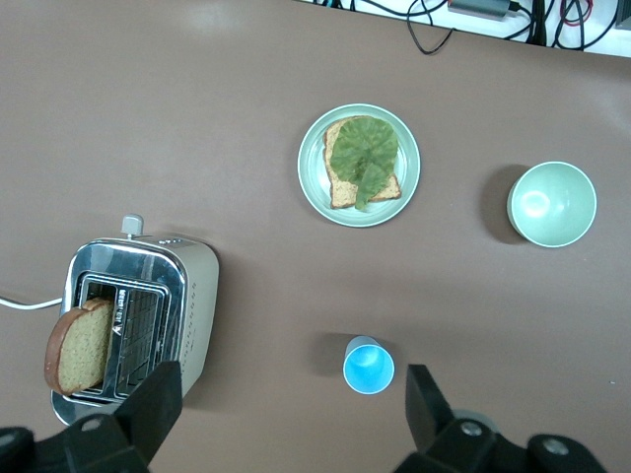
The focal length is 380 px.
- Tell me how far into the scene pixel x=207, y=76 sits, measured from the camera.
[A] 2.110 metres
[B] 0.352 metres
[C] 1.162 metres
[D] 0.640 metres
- [D] 0.640 metres
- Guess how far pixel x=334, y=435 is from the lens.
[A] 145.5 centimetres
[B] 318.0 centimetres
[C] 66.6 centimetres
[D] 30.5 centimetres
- [C] 66.6 centimetres
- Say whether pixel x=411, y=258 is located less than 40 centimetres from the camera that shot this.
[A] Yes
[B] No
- [B] No
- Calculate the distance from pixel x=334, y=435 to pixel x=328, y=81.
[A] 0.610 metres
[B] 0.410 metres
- [A] 0.610 metres
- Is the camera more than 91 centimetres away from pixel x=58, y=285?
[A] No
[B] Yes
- [A] No
